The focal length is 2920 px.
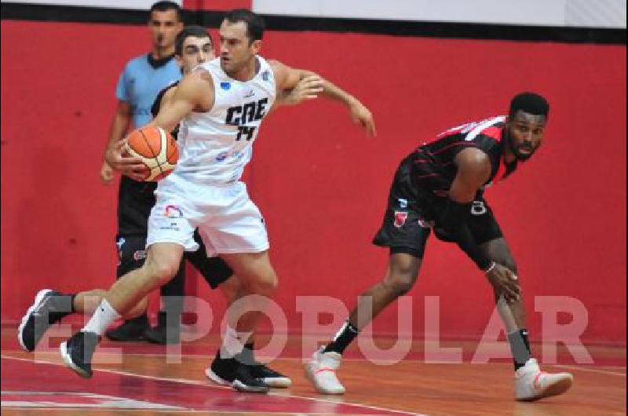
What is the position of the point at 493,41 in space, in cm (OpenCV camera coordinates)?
(160, -148, 2603)

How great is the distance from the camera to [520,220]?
26266 millimetres

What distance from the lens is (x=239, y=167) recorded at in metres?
17.2

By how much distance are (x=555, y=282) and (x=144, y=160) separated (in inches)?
444

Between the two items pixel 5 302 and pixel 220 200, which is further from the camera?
pixel 5 302

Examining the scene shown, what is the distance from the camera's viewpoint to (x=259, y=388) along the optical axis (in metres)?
17.5

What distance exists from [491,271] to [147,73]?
19.8ft

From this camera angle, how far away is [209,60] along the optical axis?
18.3 meters

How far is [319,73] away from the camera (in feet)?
84.5

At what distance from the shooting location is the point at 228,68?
1677 centimetres

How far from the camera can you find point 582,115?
1032 inches

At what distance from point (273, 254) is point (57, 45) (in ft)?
8.77

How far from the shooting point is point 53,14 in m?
25.2

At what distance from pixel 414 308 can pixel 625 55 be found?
2946 mm

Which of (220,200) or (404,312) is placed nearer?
(220,200)

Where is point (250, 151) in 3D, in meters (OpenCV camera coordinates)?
(-0.38, -0.34, 17.52)

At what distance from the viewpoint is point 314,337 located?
25.3 metres

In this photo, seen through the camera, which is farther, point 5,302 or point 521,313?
point 5,302

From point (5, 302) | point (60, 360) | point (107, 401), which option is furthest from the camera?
point (5, 302)

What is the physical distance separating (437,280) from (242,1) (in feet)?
10.2

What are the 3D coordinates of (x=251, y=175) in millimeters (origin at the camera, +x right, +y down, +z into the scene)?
(-551, -288, 25781)

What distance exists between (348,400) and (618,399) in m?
2.50

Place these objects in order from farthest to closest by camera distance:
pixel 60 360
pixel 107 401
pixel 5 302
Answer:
pixel 5 302 → pixel 60 360 → pixel 107 401
